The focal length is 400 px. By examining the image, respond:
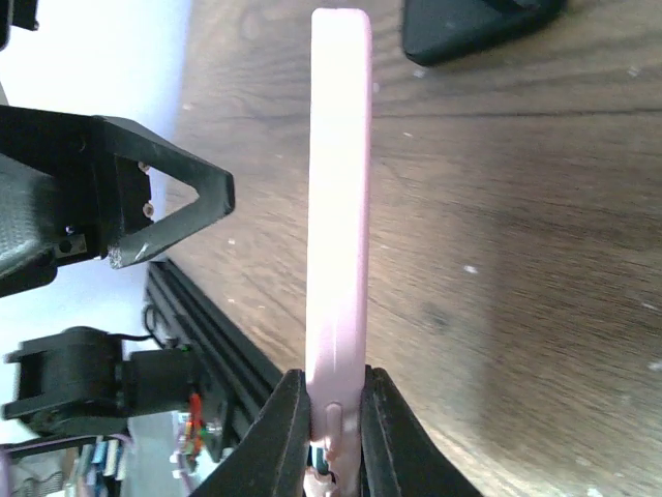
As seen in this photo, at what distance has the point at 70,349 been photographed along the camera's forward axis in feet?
1.135

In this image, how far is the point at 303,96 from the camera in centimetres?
29.2

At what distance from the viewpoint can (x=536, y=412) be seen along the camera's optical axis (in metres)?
0.144

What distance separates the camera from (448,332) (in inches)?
6.97

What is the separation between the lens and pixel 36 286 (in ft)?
0.515

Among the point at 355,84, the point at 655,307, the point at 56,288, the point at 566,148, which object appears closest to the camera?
the point at 355,84

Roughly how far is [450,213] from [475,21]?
79mm

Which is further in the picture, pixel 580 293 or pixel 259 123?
pixel 259 123

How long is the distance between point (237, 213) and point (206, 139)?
14.1cm

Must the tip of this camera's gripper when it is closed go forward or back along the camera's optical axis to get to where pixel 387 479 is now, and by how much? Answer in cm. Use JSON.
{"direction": "back", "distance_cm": 4.1}

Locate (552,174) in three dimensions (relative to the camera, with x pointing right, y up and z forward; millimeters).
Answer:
(81, 27, 144)

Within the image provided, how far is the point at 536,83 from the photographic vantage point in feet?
0.496

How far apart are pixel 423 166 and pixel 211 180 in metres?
0.102

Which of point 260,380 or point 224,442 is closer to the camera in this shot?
point 260,380

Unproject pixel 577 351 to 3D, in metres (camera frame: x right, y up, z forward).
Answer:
(0.083, -0.035, 0.134)

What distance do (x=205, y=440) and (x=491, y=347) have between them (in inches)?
12.52

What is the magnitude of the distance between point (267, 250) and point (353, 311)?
0.830ft

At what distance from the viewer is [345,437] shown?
8.0 cm

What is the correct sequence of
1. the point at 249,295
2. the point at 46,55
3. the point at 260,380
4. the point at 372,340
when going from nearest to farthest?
the point at 372,340
the point at 260,380
the point at 249,295
the point at 46,55

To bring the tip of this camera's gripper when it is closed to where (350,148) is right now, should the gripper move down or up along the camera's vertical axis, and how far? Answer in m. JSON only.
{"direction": "up", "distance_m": 0.053}

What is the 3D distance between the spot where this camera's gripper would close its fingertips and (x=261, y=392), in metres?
0.237

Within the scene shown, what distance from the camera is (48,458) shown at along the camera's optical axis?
1.208 meters

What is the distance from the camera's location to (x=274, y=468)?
5.5 centimetres

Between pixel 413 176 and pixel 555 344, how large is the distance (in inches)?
3.88

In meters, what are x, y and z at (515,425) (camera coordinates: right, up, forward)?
(0.070, -0.066, 0.150)

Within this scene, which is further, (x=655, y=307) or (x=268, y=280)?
(x=268, y=280)

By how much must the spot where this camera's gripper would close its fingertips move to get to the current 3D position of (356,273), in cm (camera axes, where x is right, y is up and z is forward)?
(0.4, 3.0, -1.9)
